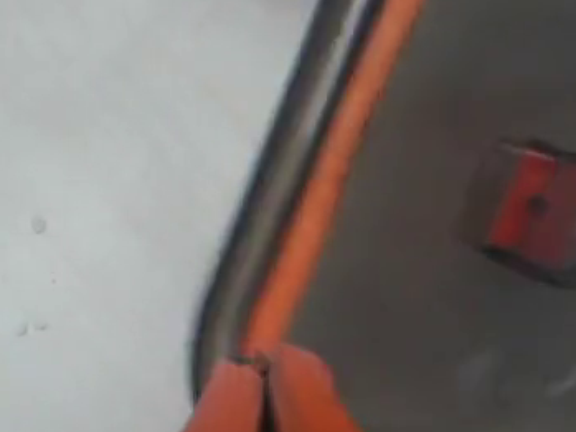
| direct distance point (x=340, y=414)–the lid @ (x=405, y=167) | 13 cm |
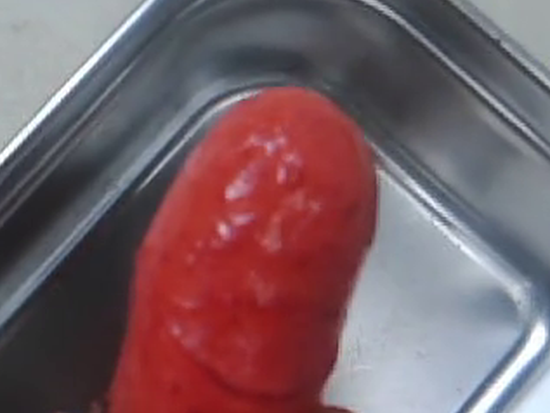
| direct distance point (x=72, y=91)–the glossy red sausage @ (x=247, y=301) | 7 cm |
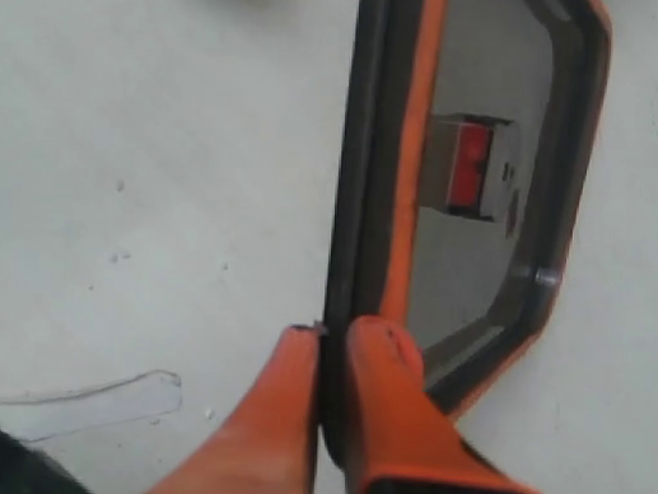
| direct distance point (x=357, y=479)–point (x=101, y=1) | 21 cm |
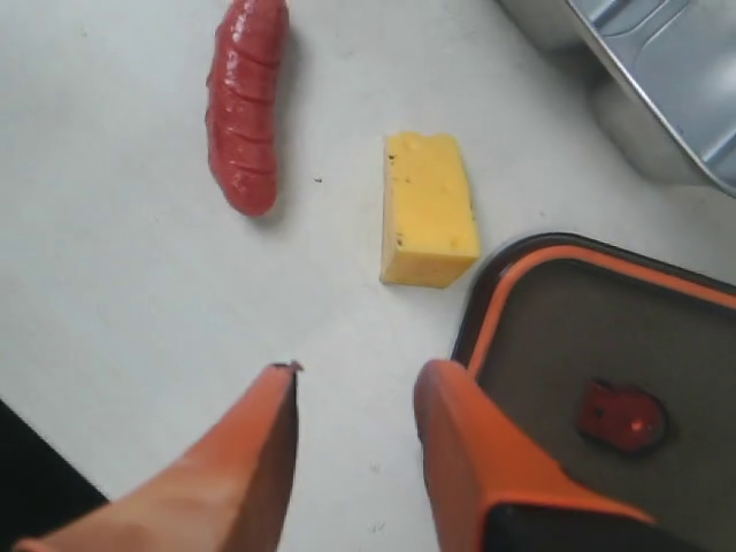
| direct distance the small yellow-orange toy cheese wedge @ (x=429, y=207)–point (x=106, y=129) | 14 cm |
